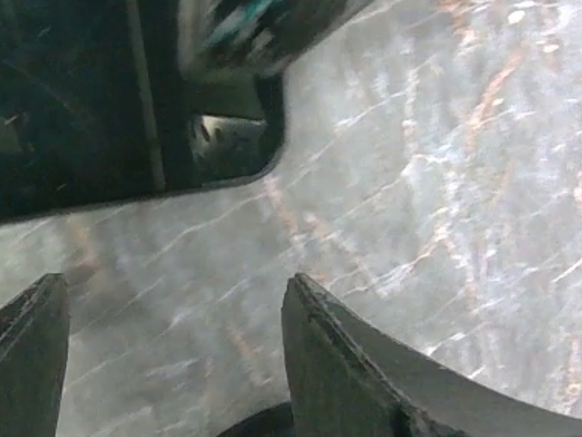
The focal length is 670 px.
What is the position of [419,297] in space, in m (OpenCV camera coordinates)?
(0.035, 0.022, 0.198)

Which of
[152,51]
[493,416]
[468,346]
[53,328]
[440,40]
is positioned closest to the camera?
[493,416]

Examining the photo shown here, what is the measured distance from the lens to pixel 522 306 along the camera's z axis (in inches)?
8.58

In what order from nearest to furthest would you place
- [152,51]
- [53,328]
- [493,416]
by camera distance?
[493,416] → [53,328] → [152,51]

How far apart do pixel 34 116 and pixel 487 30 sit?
124 mm

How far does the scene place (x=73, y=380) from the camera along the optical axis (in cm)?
15.4

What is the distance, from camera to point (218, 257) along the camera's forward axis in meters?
0.17

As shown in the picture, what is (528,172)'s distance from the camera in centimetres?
20.8

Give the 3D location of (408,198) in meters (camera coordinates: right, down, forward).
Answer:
(0.031, -0.005, 0.190)

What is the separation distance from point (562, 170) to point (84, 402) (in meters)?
0.15

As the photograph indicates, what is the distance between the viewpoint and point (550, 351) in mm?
228

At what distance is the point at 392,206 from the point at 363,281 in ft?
0.07

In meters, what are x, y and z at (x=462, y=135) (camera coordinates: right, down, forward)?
(0.046, -0.023, 0.194)

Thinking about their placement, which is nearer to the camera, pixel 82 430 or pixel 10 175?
pixel 10 175

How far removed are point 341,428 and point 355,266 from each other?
0.09m

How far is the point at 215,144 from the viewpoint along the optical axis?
0.522 ft

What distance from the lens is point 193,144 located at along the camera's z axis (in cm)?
15.7

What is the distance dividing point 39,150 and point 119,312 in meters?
0.04

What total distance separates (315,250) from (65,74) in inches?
3.09

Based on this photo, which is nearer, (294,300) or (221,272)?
(294,300)

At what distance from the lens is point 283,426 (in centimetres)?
17.6

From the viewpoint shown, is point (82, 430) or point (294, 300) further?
point (82, 430)

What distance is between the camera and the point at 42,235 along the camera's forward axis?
14.4 centimetres
